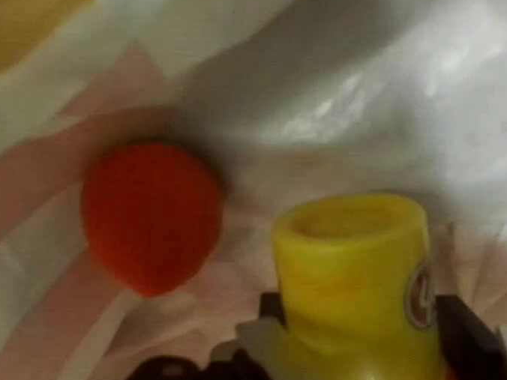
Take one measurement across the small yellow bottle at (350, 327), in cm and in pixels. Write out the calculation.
Real size ~ 4.0 cm
Endpoints: (277, 340), (436, 313)
Apparent size = sqrt((436 - 277)**2 + (340 - 313)**2) = 161 px
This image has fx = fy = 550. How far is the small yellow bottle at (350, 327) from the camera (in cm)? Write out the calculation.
Distance from the camera = focal length * real size / apparent size = 550 * 4.0 / 161 = 13.7 cm
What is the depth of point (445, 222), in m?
0.189
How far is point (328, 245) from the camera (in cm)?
12.6
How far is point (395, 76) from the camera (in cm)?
16.4
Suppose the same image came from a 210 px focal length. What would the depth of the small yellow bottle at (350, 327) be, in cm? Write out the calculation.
Distance from the camera = focal length * real size / apparent size = 210 * 4.0 / 161 = 5.2 cm
